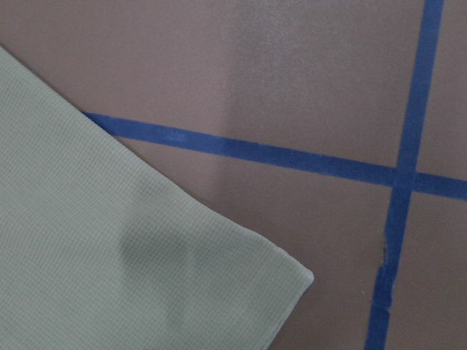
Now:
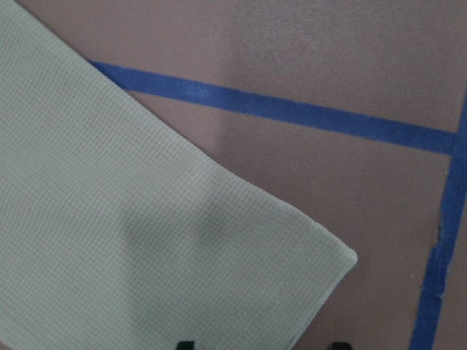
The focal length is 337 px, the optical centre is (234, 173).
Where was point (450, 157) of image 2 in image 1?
[391, 188]
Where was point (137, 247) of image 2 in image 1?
[124, 272]
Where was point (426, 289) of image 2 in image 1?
[376, 303]
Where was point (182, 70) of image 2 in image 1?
[162, 119]
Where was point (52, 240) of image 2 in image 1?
[50, 267]
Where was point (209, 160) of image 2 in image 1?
[186, 194]
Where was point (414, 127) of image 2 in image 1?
[360, 164]
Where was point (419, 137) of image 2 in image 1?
[364, 172]
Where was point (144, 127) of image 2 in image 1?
[130, 168]
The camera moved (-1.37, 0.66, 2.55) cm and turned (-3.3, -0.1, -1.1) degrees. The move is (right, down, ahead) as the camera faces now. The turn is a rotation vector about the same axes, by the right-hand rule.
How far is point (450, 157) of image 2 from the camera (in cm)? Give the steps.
Same point in image 1: (391, 188)
Lens distortion: small
Without the rotation = (391, 188) rotated by (3.3, 0.1, 1.1) degrees = (391, 172)
Parallax in x = 391 - 450 = -59 px
Pixels from centre = 391 - 234 = 157 px
Depth = (focal length * move right - pixels from centre * move ahead) / parallax = (337 * (-1.37) - 157 * 2.55) / (-59) = (-461.69 - 400.35) / (-59) = -862.04 / (-59) = 14.6 cm
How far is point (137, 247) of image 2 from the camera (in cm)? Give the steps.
Same point in image 1: (124, 272)
Lens distortion: small
Without the rotation = (124, 272) rotated by (3.3, 0.1, 1.1) degrees = (125, 249)
Parallax in x = 125 - 137 = -12 px
Pixels from centre = 125 - 234 = -109 px
Depth = (focal length * move right - pixels from centre * move ahead) / parallax = (337 * (-1.37) - (-109) * 2.55) / (-12) = (-461.69 - (-277.95)) / (-12) = -183.74 / (-12) = 15.3 cm
